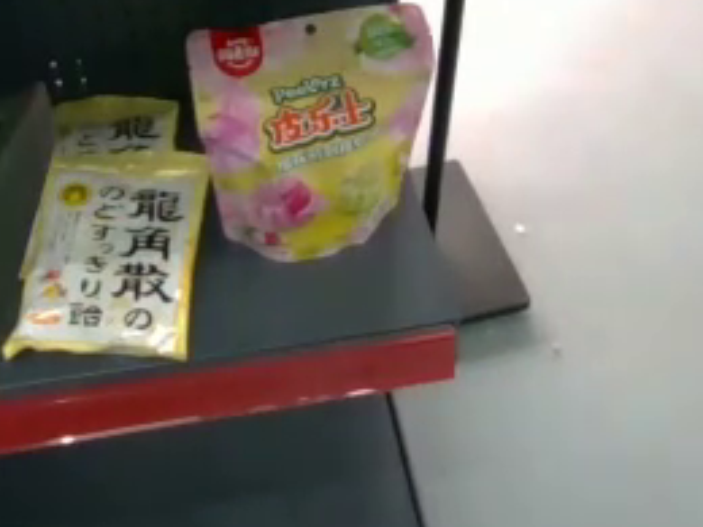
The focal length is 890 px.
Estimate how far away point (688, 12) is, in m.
1.85
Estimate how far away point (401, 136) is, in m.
0.69
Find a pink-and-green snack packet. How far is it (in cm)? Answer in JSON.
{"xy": [304, 133], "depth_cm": 64.7}
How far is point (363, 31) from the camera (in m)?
0.62
